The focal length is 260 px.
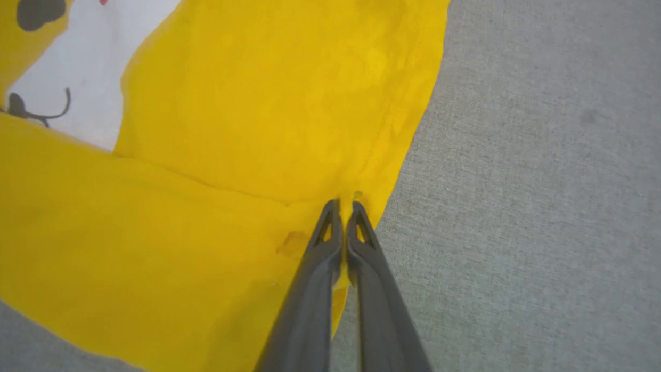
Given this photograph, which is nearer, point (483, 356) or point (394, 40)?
point (483, 356)

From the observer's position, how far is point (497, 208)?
12.4 cm

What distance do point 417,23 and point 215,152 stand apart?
123 mm

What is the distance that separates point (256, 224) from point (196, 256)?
3.0 cm

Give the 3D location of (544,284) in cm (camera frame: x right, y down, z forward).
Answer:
(10.0, 4.6, 11.9)

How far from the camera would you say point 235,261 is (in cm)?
11.7

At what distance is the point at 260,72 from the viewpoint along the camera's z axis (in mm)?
134

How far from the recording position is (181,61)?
13.4 centimetres

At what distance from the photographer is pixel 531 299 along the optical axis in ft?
0.39

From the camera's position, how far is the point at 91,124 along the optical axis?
127 mm

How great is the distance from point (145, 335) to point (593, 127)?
0.24 meters

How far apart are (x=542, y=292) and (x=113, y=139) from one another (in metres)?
0.22

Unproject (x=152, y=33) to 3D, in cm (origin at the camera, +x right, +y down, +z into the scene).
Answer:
(-9.4, -8.1, 13.7)

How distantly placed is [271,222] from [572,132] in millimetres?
162

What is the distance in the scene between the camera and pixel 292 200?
0.12 metres

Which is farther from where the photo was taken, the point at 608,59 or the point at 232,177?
the point at 608,59

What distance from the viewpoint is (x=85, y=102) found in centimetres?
12.9

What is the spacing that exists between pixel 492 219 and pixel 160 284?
6.08 inches

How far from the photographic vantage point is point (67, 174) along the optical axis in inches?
4.79

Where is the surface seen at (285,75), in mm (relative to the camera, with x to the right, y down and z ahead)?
(-23, -56, 133)

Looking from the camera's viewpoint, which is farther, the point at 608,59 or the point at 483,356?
the point at 608,59
